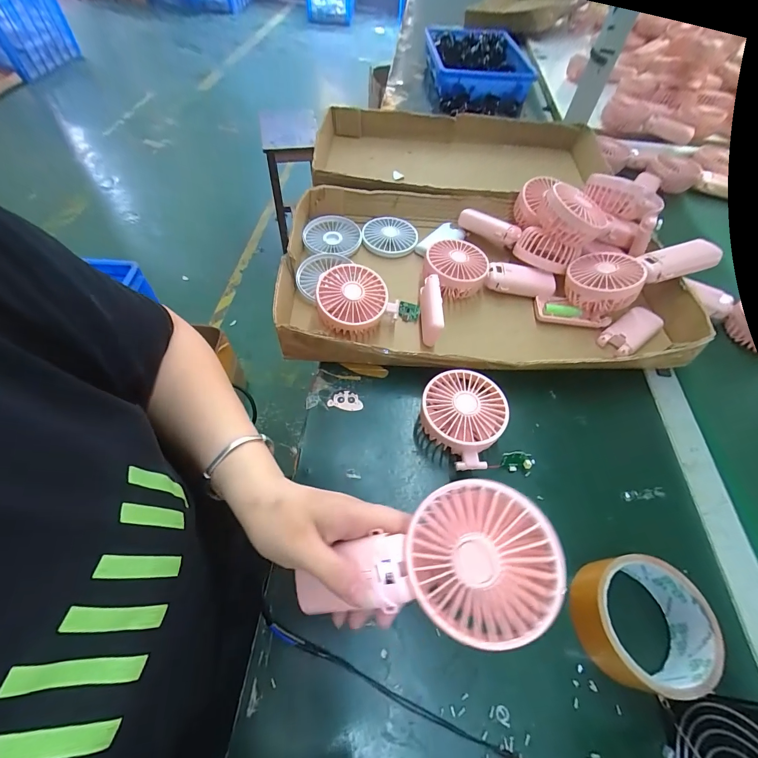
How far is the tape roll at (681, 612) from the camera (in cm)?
28.4
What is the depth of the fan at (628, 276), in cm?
47.3
